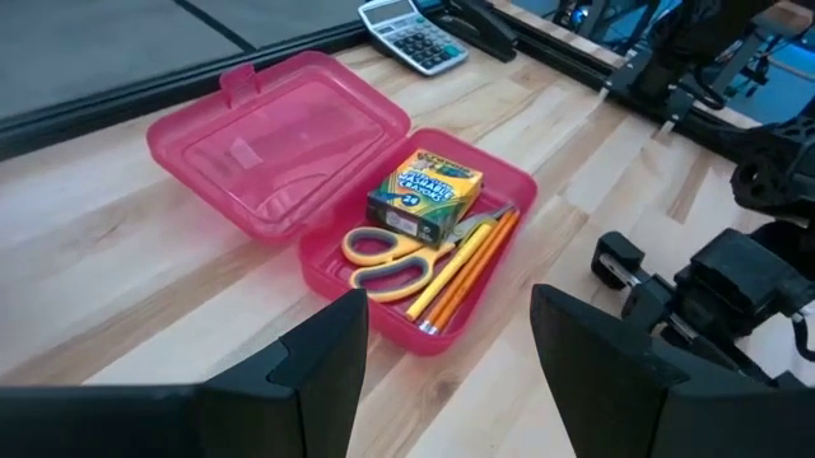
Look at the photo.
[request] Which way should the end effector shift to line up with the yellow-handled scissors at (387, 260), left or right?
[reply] left
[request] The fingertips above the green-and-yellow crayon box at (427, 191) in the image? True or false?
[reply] false
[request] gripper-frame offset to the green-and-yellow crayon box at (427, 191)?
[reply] 0.3 cm right, 3.5 cm down and 26.2 cm forward
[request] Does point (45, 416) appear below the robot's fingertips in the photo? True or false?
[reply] true
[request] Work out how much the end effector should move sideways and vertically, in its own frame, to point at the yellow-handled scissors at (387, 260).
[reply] 3.1 cm left and 8.5 cm down
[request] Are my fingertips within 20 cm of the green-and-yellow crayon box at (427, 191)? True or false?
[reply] false
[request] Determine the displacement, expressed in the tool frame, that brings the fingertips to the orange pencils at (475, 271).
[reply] 4.4 cm right, 9.6 cm down and 22.4 cm forward
